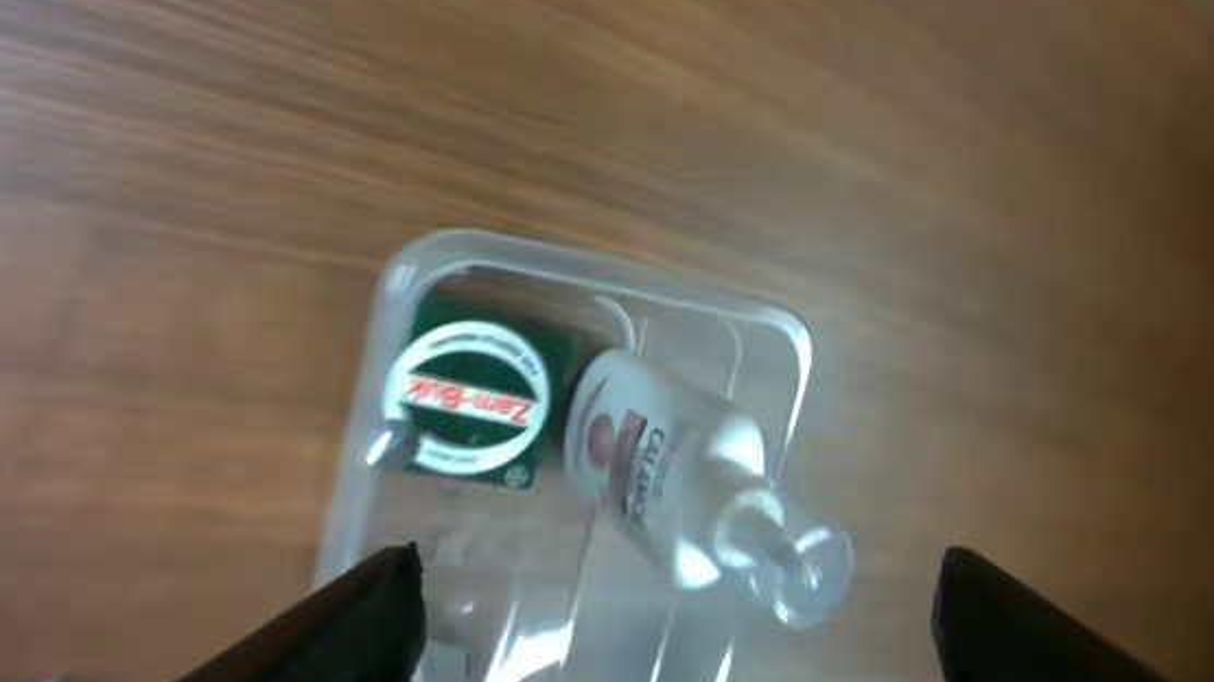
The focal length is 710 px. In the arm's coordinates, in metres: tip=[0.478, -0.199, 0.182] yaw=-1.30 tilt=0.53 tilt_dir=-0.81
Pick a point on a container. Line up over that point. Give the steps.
Container: at (574, 643)
Where the gripper would land: (449, 332)
Offset right in the image ~ 0.052 m
Offset up in the image ~ -0.161 m
Image right, in the arm's axes = (cos(yaw), sin(yaw)) = (cos(-1.30), sin(-1.30)) = (0.267, -0.964)
Image up, in the arm's axes = (-sin(yaw), cos(yaw)) = (0.964, 0.267)
Move = offset right * image right + offset up * image up = 0.052 * (0.267, -0.964) + (-0.161) * (0.964, 0.267) = (-0.141, -0.093) m
New position = tip + move = (0.478, -0.199) + (-0.141, -0.093) = (0.337, -0.292) m
Length of the move = sqrt((-0.141)**2 + (-0.093)**2) = 0.169 m
Lined up before the move (within 0.02 m)? 0.169 >= 0.02, so no
